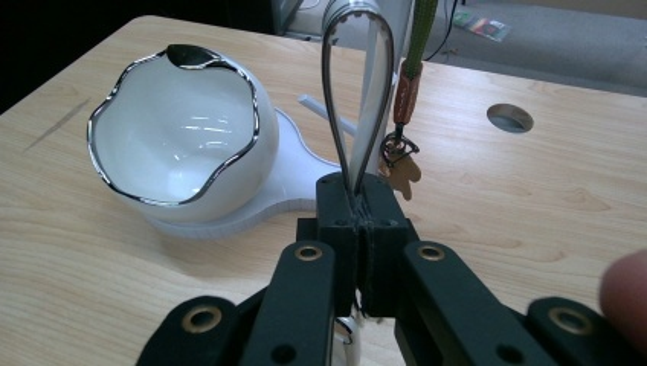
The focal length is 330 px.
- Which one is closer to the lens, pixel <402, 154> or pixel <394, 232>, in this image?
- Pixel <394, 232>
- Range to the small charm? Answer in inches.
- Approx. 9.5 inches
